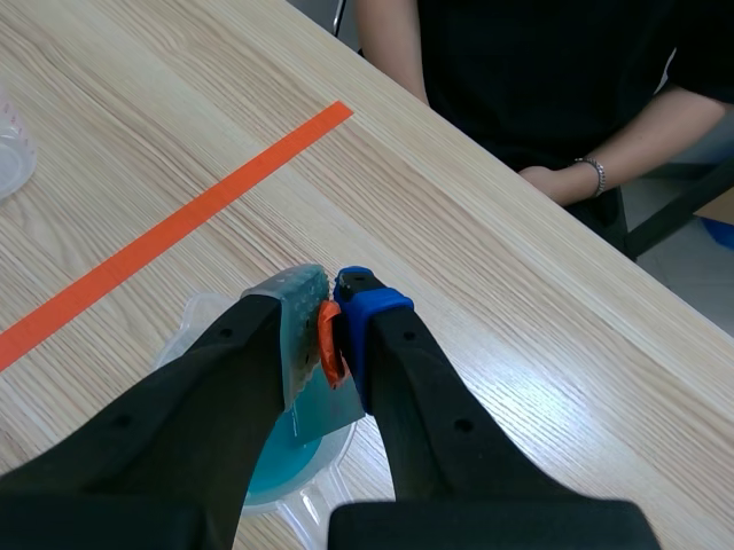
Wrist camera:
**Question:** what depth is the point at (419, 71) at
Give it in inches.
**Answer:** Somewhere near 21.7 in.

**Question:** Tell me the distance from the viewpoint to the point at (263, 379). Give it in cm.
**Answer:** The camera is 9.5 cm from the point at (263, 379).

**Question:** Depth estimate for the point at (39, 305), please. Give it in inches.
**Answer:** It's roughly 11.0 in from the lens.

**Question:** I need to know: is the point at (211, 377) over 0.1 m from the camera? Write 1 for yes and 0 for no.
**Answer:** 0

